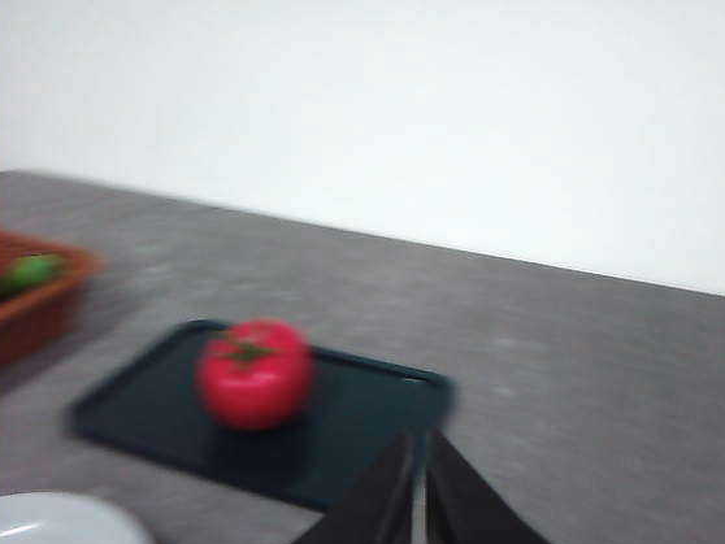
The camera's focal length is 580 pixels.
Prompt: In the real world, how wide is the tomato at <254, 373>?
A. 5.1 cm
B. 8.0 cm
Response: B

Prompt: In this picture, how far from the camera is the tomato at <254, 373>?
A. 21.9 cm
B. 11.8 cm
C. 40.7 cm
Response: C

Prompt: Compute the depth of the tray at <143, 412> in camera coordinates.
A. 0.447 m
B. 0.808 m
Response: A

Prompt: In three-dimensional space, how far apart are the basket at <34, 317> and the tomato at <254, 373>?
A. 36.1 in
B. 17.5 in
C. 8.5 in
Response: C

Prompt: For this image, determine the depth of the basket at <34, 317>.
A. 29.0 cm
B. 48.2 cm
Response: B

